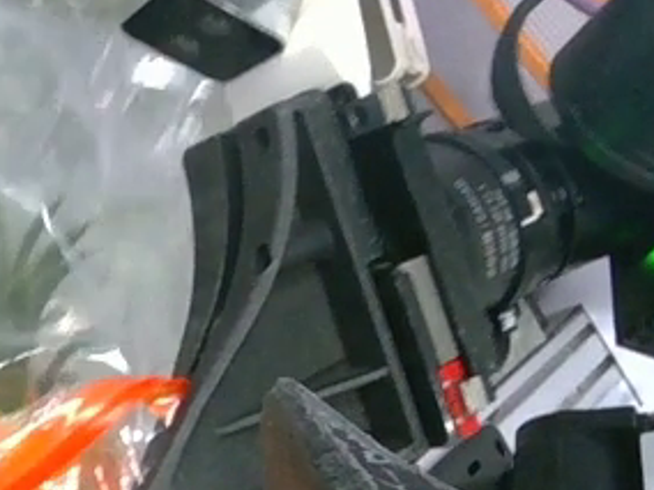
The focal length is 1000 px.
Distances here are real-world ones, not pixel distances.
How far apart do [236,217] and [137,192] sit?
0.31 m

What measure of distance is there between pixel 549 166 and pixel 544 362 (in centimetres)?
49.8

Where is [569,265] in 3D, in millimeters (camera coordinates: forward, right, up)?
(328, 72, -7)

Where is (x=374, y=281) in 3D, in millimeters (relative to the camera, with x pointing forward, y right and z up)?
(271, 11, -10)

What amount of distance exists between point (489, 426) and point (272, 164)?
468mm

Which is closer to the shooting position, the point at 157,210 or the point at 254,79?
the point at 254,79

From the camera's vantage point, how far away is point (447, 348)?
272 millimetres

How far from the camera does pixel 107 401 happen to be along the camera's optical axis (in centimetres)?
24.4

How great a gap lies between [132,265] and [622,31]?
0.33 meters

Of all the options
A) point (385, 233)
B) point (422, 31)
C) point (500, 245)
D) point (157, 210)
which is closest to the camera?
point (385, 233)

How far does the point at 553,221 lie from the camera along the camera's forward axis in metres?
0.31

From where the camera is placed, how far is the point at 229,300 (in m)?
0.27

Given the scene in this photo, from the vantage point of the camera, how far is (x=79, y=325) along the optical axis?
1.663ft

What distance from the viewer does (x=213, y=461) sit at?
0.25 metres

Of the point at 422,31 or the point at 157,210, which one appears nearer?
the point at 157,210

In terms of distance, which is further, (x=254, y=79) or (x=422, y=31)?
(x=422, y=31)

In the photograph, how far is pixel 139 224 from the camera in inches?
22.22

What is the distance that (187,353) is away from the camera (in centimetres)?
27.2

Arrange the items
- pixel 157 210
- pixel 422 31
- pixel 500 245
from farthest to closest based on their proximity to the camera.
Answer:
pixel 422 31
pixel 157 210
pixel 500 245

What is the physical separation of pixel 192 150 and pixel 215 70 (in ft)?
0.10

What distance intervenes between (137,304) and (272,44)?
0.911 ft

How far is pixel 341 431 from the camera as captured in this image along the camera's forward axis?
0.391ft

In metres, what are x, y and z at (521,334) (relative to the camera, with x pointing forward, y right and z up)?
(0.786, 0.139, -0.067)
